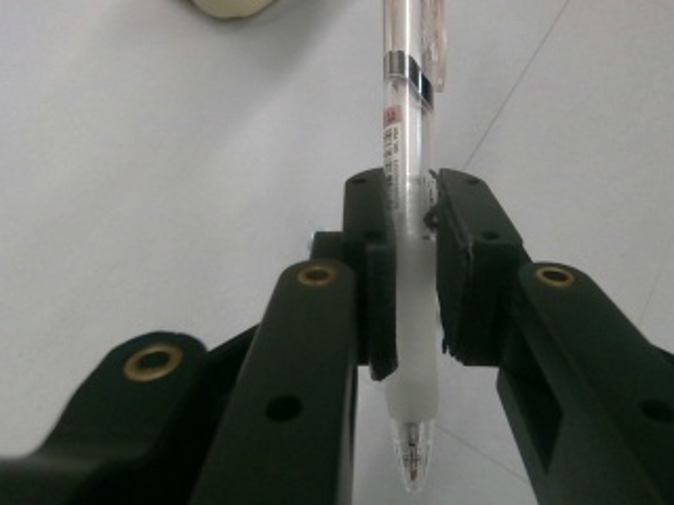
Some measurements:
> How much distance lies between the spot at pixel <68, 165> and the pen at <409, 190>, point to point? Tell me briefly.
Looks like 17.2 centimetres.
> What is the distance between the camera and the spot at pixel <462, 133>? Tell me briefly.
Maybe 20.3 centimetres.
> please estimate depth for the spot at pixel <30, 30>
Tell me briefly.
Roughly 23.2 centimetres.
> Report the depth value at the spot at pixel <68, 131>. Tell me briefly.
Somewhere near 21.0 centimetres.
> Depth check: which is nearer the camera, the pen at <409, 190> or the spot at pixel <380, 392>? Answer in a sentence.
The pen at <409, 190> is the nearer one.
